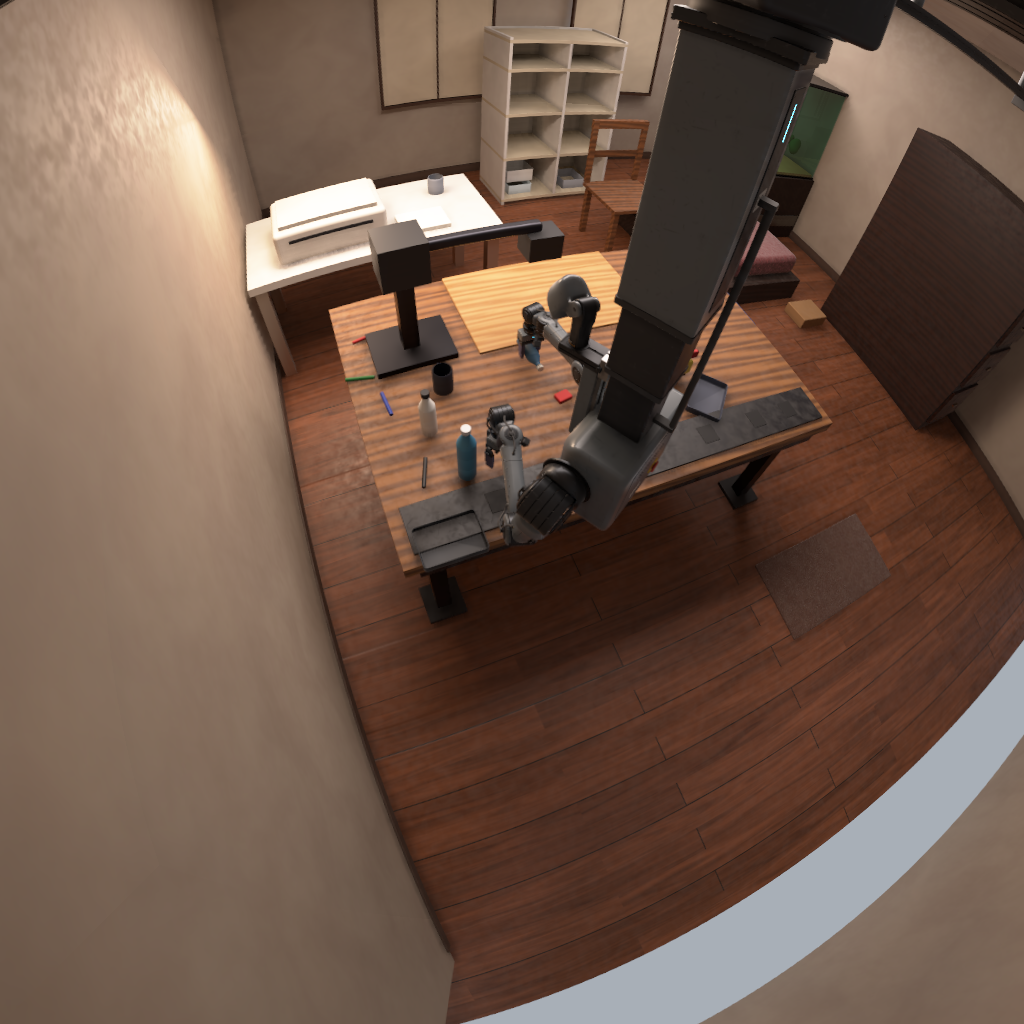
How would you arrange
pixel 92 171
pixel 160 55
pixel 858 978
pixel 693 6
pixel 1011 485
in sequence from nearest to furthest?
pixel 693 6 < pixel 92 171 < pixel 160 55 < pixel 858 978 < pixel 1011 485

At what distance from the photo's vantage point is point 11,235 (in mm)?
421

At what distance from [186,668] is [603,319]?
6.828 ft

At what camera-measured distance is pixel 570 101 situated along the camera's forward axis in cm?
350.6

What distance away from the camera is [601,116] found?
3623 mm

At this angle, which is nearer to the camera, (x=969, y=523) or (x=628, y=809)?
(x=628, y=809)

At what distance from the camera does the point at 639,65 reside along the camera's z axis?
3636 mm

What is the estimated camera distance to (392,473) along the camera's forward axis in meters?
1.792

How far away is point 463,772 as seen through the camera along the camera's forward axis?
202.4cm

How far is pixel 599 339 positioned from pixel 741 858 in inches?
96.02

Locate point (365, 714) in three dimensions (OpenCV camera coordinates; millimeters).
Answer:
(-643, 888, 2112)

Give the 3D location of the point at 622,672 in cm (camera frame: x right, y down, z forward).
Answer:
(50.3, 73.0, 226.4)

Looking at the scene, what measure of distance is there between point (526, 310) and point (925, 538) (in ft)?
9.728

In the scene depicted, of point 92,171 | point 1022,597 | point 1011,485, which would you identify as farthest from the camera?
point 1011,485

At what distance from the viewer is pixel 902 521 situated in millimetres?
2737

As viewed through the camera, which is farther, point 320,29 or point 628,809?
point 320,29

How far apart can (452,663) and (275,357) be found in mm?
2149

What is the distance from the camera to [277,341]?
271.5 cm

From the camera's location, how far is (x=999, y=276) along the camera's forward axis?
2.009m

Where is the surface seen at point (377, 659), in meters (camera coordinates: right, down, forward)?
(-0.605, 0.663, 2.233)

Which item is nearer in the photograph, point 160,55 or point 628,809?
point 160,55

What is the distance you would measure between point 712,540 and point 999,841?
91.57 inches

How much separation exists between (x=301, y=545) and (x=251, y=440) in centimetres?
60.1
